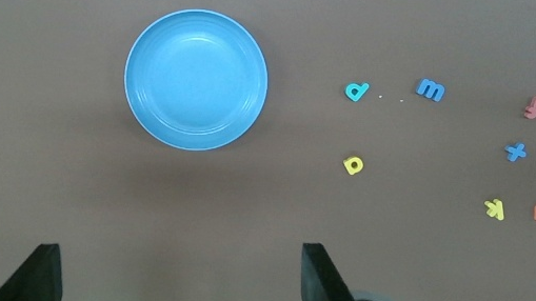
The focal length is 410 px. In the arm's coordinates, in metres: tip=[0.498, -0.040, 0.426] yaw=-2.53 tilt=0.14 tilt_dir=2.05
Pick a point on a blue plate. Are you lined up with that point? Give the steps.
Blue plate: at (197, 78)
Going straight down, the gripper lands at: (206, 75)
Gap right in the picture ~ -0.013 m
Gap up in the picture ~ -0.004 m
Picture right, in the arm's axes = (cos(yaw), sin(yaw)) = (cos(-2.53), sin(-2.53)) = (-0.819, -0.574)
Picture up, in the arm's axes = (-sin(yaw), cos(yaw)) = (0.574, -0.819)
Move = gap right * picture right + gap up * picture up = -0.013 * (-0.819, -0.574) + (-0.004) * (0.574, -0.819) = (0.008, 0.011) m
Goal = tip + move = (0.498, -0.040) + (0.008, 0.011) = (0.506, -0.029) m
Length of the move = sqrt(0.008**2 + 0.011**2) = 0.014 m
Lined up (within 0.02 m)? 0.014 < 0.02, so yes
